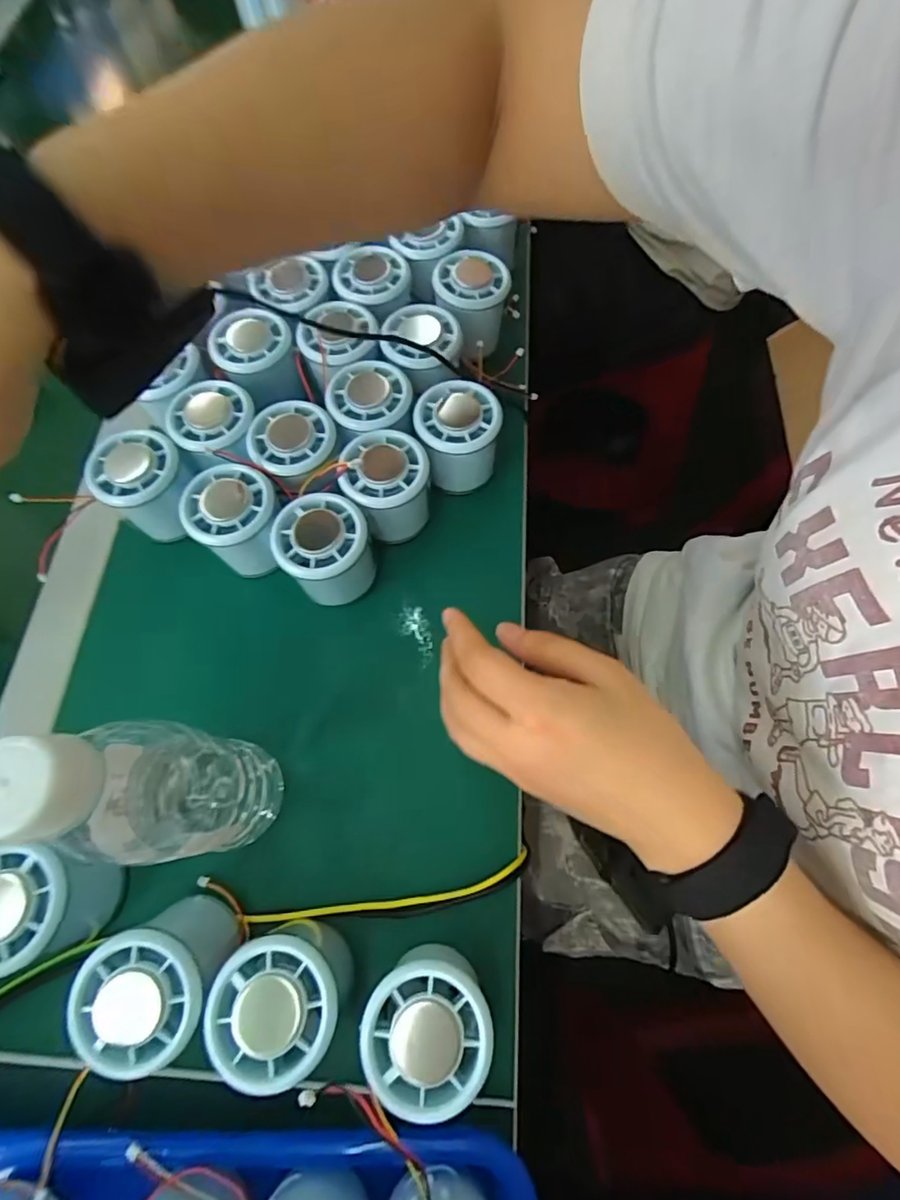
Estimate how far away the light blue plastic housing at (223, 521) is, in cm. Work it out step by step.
Opposite edges: (236, 463), (236, 574)
True size ≈ 7.5 cm
Size in pixels = 574 − 463 = 111 px
Focal length ≈ 540 px
Distance = focal length × true size / size in pixels = 540 × 7.5 / 111 = 36.5 cm
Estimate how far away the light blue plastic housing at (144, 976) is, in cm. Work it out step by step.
Opposite edges: (196, 894), (102, 1078)
True size ≈ 9.8 cm
Size in pixels = √((196 − 102)² + (1078 − 894)²) = 207 px
Distance = focal length × true size / size in pixels = 540 × 9.8 / 207 = 25.6 cm
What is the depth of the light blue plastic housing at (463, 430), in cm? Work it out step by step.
Opposite edges: (456, 379), (456, 495)
True size ≈ 8.0 cm
Size in pixels = 495 − 379 = 116 px
Distance = focal length × true size / size in pixels = 540 × 8.0 / 116 = 37.2 cm
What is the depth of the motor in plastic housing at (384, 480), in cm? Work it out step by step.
Opposite edges: (387, 430), (387, 544)
True size ≈ 7.7 cm
Size in pixels = 544 − 430 = 114 px
Distance = focal length × true size / size in pixels = 540 × 7.7 / 114 = 36.5 cm
